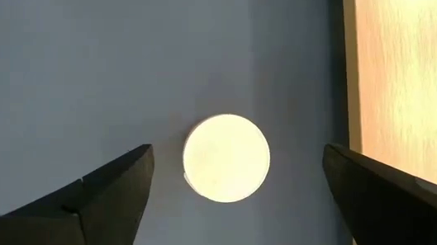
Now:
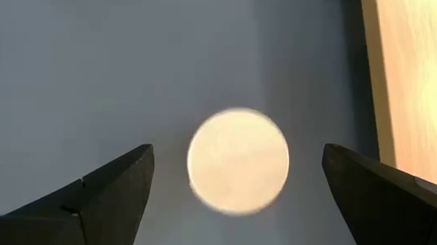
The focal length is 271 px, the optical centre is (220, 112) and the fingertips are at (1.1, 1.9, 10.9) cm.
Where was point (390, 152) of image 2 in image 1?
[358, 149]
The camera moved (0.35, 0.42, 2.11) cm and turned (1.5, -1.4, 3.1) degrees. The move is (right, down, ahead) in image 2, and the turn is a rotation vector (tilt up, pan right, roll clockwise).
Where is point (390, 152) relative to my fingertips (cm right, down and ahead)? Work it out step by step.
In image 1: (358, 149)
Lens distortion: too large to triangulate
Estimated depth ≈ 15.2 cm
Right of the camera ≈ 9.7 cm
Down from the camera ≈ 2.3 cm
Offset = (right, down, depth) - fingertips = (9.7, 2.3, 15.2) - (1.1, 1.9, 10.9) = (8.6, 0.4, 4.3) cm
If I closed now, would that point be between the fingertips? no
